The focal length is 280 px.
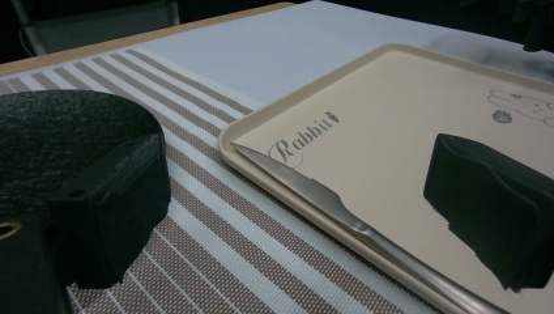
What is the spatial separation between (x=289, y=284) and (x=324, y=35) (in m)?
0.458

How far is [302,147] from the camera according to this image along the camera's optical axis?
0.244 meters

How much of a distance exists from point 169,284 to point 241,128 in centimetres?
13.7

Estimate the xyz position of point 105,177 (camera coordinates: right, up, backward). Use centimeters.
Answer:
(-3.9, -0.5, -6.5)

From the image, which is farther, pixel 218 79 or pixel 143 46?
pixel 143 46

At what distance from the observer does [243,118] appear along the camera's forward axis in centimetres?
25.0

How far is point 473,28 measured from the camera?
21.77 inches

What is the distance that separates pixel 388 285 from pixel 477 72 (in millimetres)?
373

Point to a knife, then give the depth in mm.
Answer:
[340, 212], 188 mm

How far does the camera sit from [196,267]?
0.159 metres

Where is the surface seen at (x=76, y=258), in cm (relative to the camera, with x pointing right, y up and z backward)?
(-4.3, -2.2, -6.0)

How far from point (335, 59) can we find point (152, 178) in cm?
39.3

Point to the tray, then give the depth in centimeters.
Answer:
(392, 118), 29.4 centimeters

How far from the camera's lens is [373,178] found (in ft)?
0.717

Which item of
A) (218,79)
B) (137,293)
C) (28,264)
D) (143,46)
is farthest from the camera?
(143,46)

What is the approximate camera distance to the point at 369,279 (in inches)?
6.34

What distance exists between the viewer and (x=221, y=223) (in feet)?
0.606

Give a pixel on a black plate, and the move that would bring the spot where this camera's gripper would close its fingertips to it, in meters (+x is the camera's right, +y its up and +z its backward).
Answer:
(59, 123), offset (-0.189, 0.034, -0.119)

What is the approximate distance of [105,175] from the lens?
66mm

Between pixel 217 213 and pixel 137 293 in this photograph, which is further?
pixel 217 213
